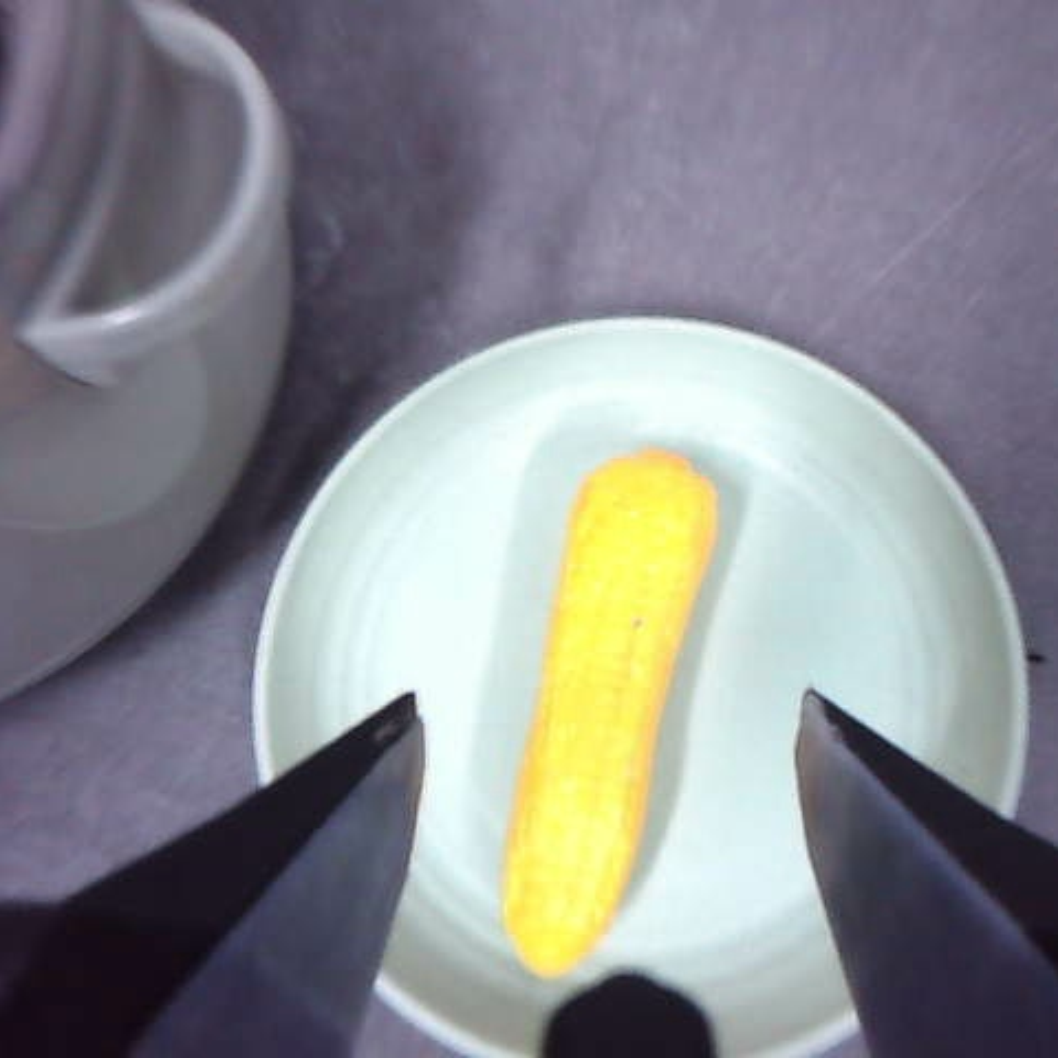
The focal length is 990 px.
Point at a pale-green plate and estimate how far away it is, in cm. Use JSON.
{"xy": [884, 554], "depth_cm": 27.9}
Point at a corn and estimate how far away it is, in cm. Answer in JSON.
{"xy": [609, 695], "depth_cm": 24.2}
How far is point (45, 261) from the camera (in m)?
0.176
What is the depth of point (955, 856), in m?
0.089
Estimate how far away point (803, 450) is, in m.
0.284
